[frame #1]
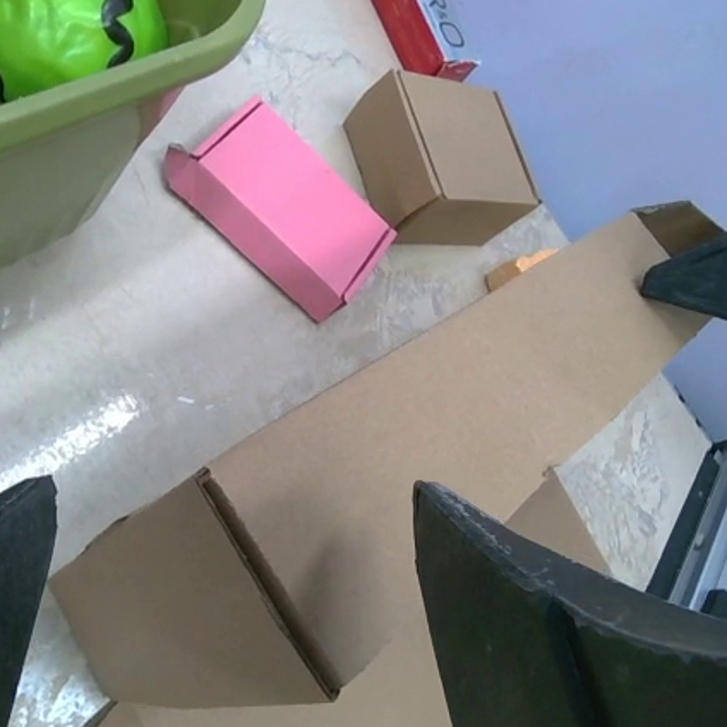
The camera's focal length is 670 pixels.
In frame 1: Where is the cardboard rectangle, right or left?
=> left
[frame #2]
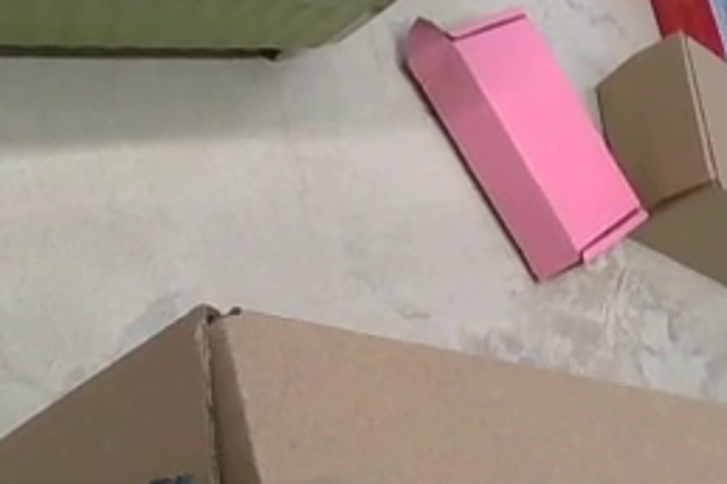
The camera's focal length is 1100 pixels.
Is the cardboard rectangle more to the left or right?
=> right
